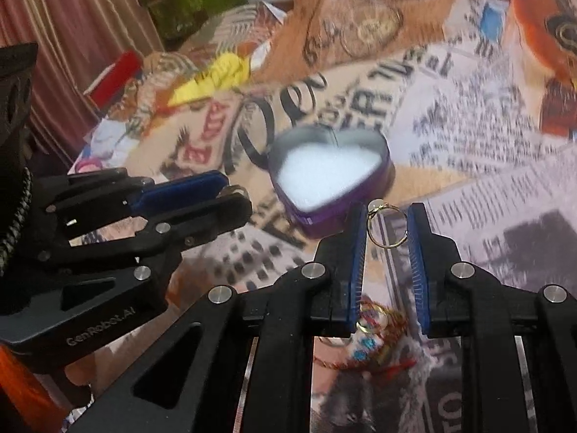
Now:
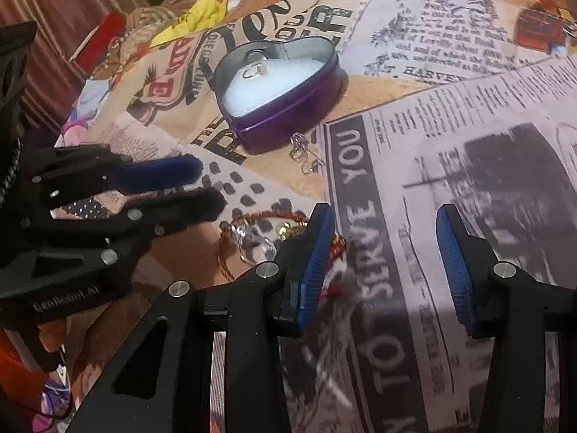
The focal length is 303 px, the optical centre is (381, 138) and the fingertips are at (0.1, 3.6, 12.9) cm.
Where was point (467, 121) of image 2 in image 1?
[505, 211]
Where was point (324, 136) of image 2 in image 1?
[380, 225]
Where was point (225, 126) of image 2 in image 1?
[279, 208]
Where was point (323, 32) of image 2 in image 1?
[366, 117]
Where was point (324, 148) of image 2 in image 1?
[381, 237]
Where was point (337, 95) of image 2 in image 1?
[387, 185]
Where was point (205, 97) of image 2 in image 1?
[248, 171]
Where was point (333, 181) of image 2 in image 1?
[393, 267]
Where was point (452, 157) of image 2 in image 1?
[494, 244]
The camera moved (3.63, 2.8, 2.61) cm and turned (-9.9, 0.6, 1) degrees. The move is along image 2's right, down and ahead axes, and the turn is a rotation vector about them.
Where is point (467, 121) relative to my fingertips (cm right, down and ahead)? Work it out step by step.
Same point in image 1: (505, 211)
Lens distortion: too large to triangulate
Depth by eye ~ 19.6 cm
Right of the camera ~ 5.8 cm
Down from the camera ~ -1.1 cm
Offset = (right, down, depth) - fingertips = (5.8, -1.1, 19.6) - (0.1, 3.6, 12.9) = (5.7, -4.7, 6.7) cm
Would closing now pinch that exact spot? no
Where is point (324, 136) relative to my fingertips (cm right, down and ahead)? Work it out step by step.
Same point in image 1: (380, 225)
Lens distortion: small
Without the rotation = (380, 225) rotated by (9.9, -0.6, -1) degrees = (378, 171)
Shift in x = 378 - 324 = 54 px
Pixels from centre = 378 - 381 = -3 px
Depth = (focal length * move right - pixels from centre * move ahead) / shift = (303 * 3.63 - (-3) * 2.61) / 54 = (1099.89 - (-7.83)) / 54 = 1107.72 / 54 = 20.5 cm
Right of the camera = (x - centre x) * depth / focal length = (324 - 381) * 20.5 / 303 = -3.9 cm
Down from the camera = (y - centre y) * depth / focal length = (136 - 138) * 20.5 / 303 = -0.1 cm
Offset = (right, down, depth) - fingertips = (-3.9, -0.1, 20.5) - (0.1, 3.6, 12.9) = (-4.0, -3.7, 7.6) cm
Would closing now pinch that exact spot? no
